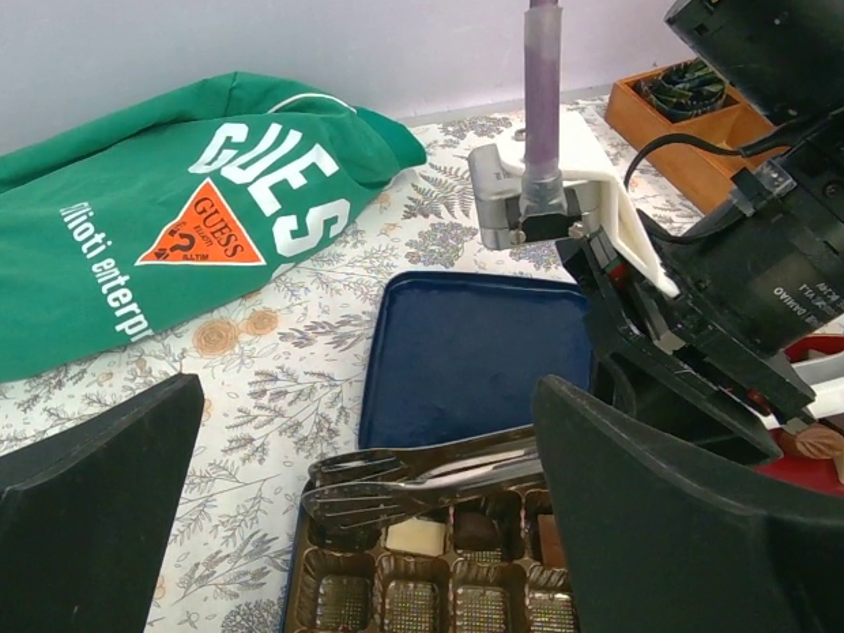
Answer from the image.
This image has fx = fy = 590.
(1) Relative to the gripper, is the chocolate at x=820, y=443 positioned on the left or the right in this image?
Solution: right
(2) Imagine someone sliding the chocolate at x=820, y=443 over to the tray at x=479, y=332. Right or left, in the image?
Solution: left
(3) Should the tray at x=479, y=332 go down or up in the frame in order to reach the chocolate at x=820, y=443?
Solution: down
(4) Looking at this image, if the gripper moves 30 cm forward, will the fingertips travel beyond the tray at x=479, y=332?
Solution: yes
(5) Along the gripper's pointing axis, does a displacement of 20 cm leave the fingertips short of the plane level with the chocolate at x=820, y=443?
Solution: no
